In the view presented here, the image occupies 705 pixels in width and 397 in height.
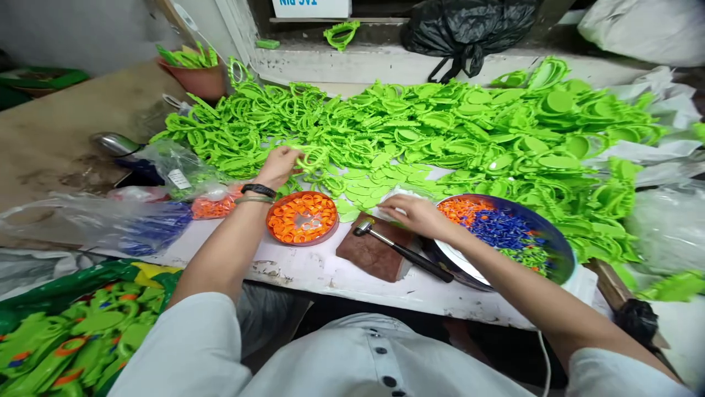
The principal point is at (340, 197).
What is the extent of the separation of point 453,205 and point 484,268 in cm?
23.5

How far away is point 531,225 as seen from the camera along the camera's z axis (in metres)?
0.42

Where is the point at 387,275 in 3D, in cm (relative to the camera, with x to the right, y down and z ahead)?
(9.3, 20.4, 34.0)

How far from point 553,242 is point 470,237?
30.7 centimetres

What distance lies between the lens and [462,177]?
0.49 meters

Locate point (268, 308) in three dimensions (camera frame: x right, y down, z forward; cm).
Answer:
(-24.3, 49.1, 57.7)

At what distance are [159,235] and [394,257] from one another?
53.6cm

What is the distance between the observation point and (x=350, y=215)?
1.456 feet

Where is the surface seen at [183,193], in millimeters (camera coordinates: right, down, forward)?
(-412, -16, 451)

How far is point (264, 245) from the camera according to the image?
0.42m

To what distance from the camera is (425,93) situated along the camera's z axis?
0.52 metres

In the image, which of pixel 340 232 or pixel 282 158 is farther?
pixel 340 232

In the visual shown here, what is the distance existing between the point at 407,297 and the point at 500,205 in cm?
39.1

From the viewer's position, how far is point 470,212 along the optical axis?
0.44m

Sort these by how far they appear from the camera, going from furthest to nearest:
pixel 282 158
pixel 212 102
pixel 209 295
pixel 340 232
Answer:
pixel 212 102
pixel 340 232
pixel 282 158
pixel 209 295

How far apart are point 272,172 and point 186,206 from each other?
32.9 centimetres

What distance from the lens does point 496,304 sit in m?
0.33

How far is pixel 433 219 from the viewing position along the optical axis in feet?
0.87

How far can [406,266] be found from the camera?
35.1cm

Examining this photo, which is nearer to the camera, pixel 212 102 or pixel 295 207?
pixel 295 207

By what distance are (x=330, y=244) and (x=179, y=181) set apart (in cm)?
43.2

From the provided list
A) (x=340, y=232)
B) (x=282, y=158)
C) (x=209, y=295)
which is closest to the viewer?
(x=209, y=295)

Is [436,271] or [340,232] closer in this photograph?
[436,271]
